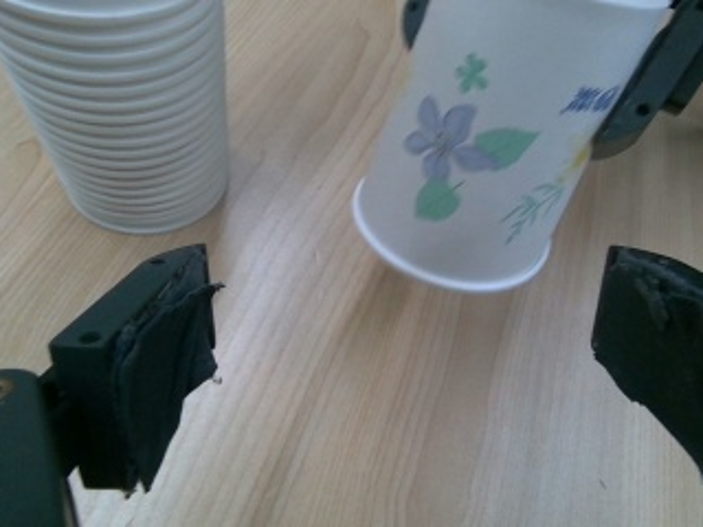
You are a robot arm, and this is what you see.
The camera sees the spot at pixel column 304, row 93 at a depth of 27.0 centimeters.
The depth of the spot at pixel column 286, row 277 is 20.9 centimeters.
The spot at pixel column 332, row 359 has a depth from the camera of 19.4 centimeters.
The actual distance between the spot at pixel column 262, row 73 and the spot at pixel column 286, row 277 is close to 13.3 centimeters.
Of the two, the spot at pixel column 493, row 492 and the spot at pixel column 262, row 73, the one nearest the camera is the spot at pixel column 493, row 492.
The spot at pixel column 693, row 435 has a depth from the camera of 6.8 centimeters.
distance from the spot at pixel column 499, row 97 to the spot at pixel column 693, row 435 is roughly 8.5 centimeters
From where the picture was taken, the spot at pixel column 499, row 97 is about 11.9 centimeters away.
